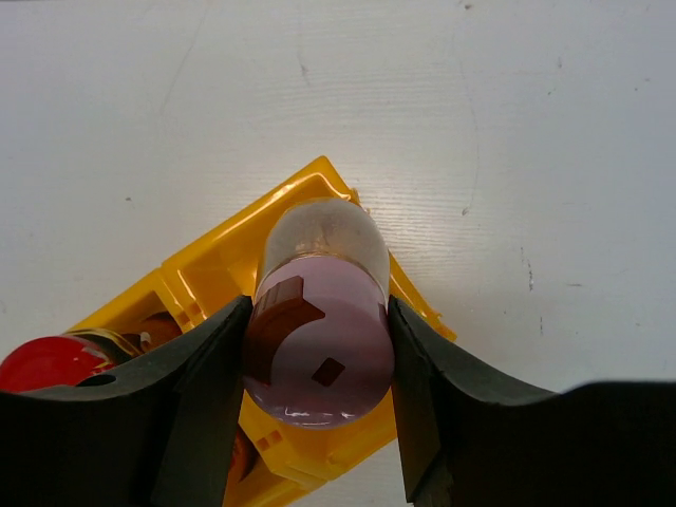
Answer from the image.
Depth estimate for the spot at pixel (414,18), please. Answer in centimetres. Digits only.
31.2
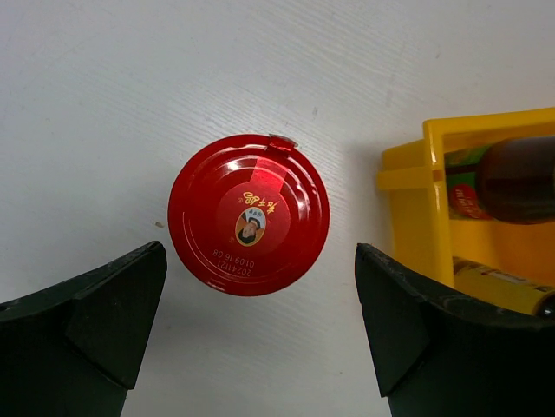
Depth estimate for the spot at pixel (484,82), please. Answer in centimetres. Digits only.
29.6
